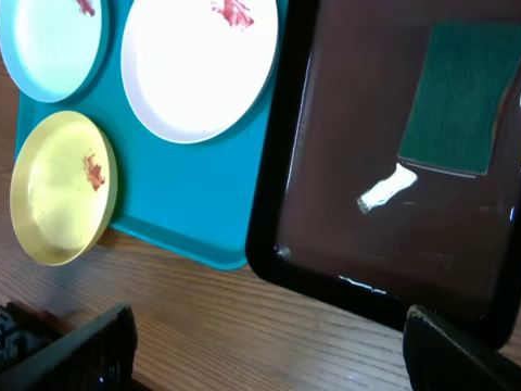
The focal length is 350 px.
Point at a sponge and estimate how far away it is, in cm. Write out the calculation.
Pixel: (474, 53)
Opposite edges: (443, 170), (483, 23)
Size in the image = √((483 - 443)² + (170 - 23)²) = 152 px
Actual size ≈ 9.2 cm
Distance from the camera = focal length × actual size / size in the image = 350 × 9.2 / 152 = 21.2 cm
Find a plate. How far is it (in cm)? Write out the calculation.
Pixel: (65, 169)
Opposite edges: (48, 264), (78, 113)
Size in the image = √((78 - 48)² + (264 - 113)²) = 154 px
Actual size ≈ 18.7 cm
Distance from the camera = focal length × actual size / size in the image = 350 × 18.7 / 154 = 42.5 cm
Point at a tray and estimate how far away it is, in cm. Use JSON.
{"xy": [182, 207], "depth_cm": 36.8}
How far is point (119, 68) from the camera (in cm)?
40.5
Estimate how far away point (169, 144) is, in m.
0.373
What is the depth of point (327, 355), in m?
0.301
